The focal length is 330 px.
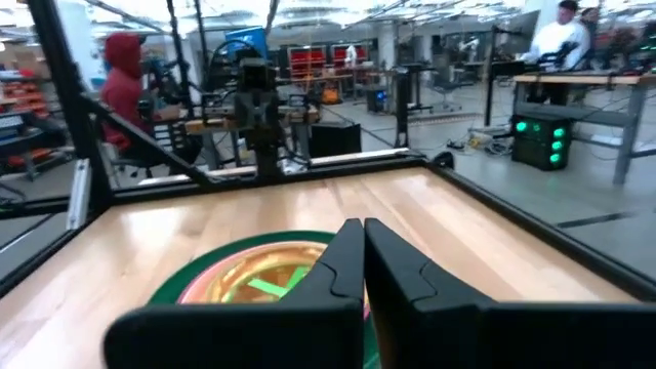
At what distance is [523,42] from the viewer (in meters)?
3.79

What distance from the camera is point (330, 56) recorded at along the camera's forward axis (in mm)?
4865

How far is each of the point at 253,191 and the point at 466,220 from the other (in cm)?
44.0

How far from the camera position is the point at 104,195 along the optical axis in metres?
0.70

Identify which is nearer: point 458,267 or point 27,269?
point 458,267

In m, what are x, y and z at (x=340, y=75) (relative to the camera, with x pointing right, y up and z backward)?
(0.174, 1.649, -4.969)

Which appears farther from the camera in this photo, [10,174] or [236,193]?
[10,174]

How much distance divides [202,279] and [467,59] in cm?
539.2

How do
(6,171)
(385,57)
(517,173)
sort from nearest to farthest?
(517,173) → (6,171) → (385,57)

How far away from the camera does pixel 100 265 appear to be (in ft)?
1.55

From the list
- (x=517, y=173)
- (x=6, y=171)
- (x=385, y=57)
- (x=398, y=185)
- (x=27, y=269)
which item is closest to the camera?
(x=27, y=269)

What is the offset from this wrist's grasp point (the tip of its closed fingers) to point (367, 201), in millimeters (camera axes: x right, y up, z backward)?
(61, -11, -513)

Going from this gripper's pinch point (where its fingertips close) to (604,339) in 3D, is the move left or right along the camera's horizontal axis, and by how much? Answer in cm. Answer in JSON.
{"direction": "right", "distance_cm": 1.9}

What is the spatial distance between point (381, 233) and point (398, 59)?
5297 mm

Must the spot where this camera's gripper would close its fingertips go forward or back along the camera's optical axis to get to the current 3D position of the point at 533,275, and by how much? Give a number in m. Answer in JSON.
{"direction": "forward", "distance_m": 0.267}

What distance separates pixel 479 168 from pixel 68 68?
3.54m

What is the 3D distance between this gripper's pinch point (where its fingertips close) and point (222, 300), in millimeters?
259

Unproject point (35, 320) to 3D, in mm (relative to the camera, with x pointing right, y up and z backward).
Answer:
(-330, -151, -371)

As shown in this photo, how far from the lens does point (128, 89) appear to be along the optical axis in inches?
83.99

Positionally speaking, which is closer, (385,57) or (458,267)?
(458,267)

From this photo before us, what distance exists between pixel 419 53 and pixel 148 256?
16.912 feet

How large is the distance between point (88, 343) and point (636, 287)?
0.55 m

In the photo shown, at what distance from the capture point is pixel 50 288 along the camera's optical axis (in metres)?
0.43

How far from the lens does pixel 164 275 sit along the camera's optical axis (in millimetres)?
436

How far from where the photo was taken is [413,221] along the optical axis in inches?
20.79

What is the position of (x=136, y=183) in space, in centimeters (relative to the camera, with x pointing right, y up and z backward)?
(-47.8, 0.4, -82.1)

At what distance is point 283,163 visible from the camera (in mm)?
798
